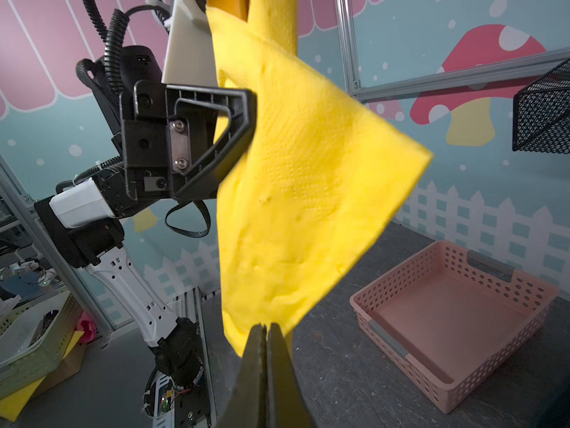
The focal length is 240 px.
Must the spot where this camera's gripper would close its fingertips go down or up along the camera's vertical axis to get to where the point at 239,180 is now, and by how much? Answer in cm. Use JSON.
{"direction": "up", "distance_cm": 6.3}

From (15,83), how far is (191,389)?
77.1 centimetres

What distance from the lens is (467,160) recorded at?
0.629 metres

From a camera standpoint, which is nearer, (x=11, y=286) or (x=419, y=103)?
(x=419, y=103)

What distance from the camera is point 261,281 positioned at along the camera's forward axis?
0.110 m

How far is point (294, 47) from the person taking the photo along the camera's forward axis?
0.314 ft

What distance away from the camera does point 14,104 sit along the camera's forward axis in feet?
1.660

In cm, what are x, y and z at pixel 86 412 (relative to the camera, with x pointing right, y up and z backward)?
(-45.7, -42.8, -52.9)

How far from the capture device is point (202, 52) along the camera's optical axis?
15.3 cm

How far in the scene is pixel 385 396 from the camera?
45.0 centimetres

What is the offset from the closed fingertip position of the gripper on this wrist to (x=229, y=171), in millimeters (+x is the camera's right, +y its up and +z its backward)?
(-21, 68, -29)

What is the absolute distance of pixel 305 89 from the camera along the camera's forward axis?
0.274ft

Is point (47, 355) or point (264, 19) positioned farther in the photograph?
point (47, 355)

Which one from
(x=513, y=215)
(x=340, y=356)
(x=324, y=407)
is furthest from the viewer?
(x=513, y=215)

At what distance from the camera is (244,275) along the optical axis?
0.114 meters

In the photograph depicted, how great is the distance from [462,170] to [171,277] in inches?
35.51

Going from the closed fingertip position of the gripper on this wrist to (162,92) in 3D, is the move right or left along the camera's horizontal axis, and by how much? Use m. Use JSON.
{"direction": "left", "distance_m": 0.066}

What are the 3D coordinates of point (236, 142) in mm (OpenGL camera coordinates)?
(-22, 30, -104)

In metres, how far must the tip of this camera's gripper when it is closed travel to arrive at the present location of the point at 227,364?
0.558

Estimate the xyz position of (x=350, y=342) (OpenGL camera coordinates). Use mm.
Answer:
(140, -262, -547)

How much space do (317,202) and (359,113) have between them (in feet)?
0.101

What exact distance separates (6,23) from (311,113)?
32.16 inches

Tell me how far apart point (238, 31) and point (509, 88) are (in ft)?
2.101

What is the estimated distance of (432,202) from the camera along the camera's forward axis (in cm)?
76.3

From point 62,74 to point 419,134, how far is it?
3.126 feet

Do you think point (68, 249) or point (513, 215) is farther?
point (513, 215)

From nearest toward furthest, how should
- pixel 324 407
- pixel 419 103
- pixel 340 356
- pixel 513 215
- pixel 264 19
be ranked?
pixel 264 19 < pixel 324 407 < pixel 340 356 < pixel 513 215 < pixel 419 103
